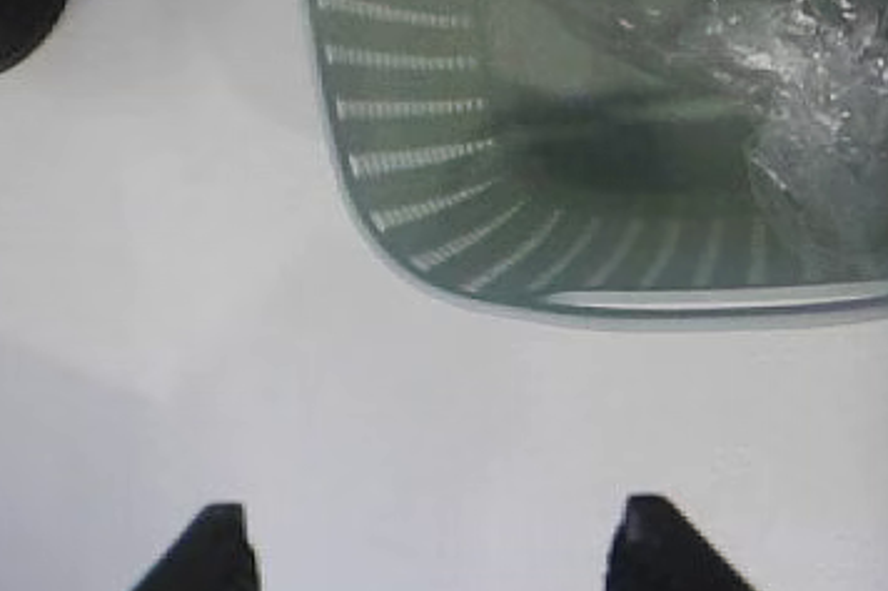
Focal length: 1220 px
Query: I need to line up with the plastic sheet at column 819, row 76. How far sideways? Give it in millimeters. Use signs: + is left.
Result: -83
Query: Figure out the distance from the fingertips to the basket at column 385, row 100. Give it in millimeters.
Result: 158
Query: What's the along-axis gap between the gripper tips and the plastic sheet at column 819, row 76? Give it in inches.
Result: 6
